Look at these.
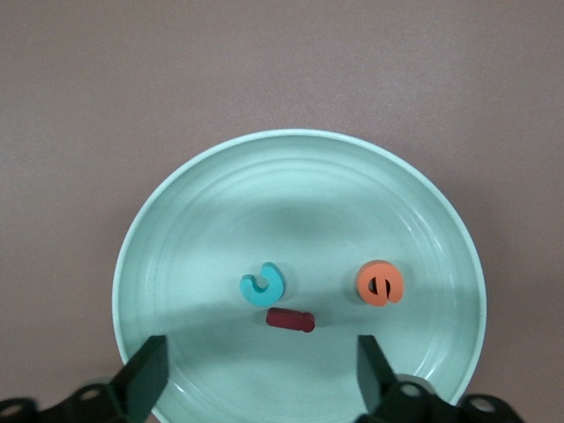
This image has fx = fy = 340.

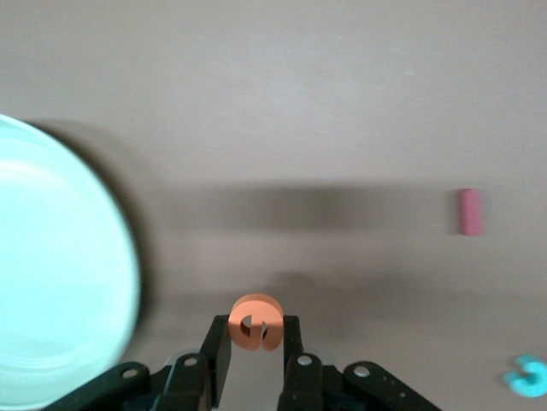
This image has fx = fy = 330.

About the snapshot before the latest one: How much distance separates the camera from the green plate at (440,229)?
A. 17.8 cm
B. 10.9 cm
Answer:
A
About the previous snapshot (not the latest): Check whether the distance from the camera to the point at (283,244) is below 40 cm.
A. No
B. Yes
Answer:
B
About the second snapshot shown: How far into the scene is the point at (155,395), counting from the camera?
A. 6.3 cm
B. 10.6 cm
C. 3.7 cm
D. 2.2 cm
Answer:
B
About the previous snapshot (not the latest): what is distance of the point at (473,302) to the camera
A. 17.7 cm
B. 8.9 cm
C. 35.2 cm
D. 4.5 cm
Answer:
A
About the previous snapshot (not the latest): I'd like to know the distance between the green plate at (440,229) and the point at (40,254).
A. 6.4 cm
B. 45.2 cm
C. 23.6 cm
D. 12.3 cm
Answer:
C
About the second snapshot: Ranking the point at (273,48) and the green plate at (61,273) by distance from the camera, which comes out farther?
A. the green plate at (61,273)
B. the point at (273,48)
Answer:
A
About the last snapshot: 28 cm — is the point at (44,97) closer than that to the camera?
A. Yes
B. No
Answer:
A
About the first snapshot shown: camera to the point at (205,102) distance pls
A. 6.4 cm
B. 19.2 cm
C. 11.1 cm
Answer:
B
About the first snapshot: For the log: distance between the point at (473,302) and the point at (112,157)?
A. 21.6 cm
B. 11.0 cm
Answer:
A
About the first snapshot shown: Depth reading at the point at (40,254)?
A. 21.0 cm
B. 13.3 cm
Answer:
A
